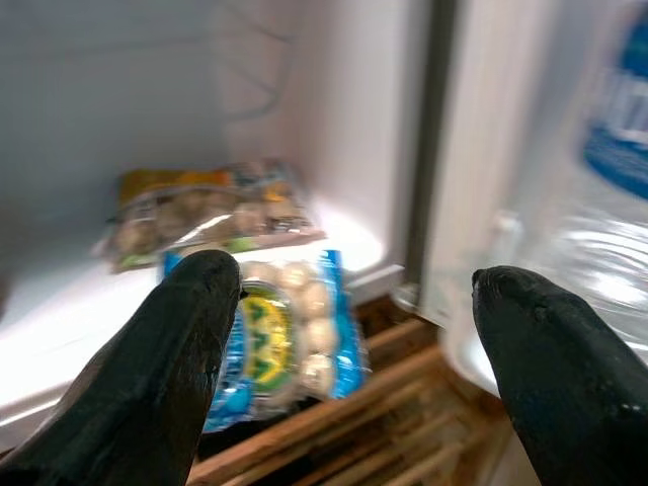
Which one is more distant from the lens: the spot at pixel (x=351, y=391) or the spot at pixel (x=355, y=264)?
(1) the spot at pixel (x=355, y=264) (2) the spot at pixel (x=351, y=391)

(1)

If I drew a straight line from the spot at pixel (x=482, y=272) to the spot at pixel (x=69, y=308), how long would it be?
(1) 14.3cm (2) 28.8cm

(2)

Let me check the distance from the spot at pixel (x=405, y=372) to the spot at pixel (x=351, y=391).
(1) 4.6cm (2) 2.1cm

(1)

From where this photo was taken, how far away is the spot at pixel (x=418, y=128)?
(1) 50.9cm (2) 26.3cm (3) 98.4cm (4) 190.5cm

(2)

